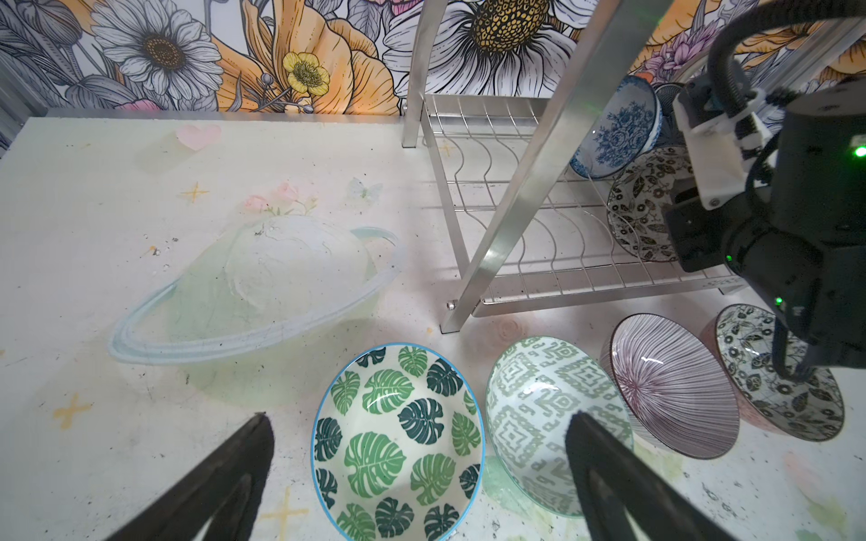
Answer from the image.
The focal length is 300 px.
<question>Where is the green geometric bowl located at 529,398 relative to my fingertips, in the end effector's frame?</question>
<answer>4.1 inches right, 5.9 inches down and 5.5 inches forward</answer>
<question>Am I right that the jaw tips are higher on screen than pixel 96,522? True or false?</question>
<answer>true</answer>
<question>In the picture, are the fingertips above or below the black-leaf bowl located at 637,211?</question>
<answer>below</answer>
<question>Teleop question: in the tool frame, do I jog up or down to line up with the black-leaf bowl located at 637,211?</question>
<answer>down</answer>
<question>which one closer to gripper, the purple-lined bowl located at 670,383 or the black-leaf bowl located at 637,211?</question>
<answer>the purple-lined bowl</answer>
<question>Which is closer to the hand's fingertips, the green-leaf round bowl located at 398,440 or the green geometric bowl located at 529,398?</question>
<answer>the green-leaf round bowl</answer>
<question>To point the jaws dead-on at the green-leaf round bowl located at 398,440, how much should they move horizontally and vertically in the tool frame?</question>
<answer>0.7 inches left and 6.0 inches down</answer>
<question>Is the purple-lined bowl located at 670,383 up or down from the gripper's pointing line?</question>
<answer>down</answer>
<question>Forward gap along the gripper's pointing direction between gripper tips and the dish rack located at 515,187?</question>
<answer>3.6 inches</answer>
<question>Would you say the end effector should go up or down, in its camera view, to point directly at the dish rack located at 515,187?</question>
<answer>up</answer>
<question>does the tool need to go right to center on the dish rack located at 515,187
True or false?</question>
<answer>true</answer>
